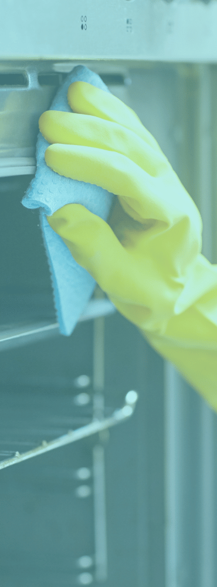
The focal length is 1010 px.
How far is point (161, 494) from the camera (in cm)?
89.2
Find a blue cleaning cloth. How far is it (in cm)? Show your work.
Location: (54, 199)
Edges: (66, 77), (66, 335)
Apparent size = 335 - 77 = 258 px
Real size ≈ 17.5 cm
Distance = focal length × real size / apparent size = 1010 × 17.5 / 258 = 68.5 cm
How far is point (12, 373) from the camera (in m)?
0.884
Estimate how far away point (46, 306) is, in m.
0.786
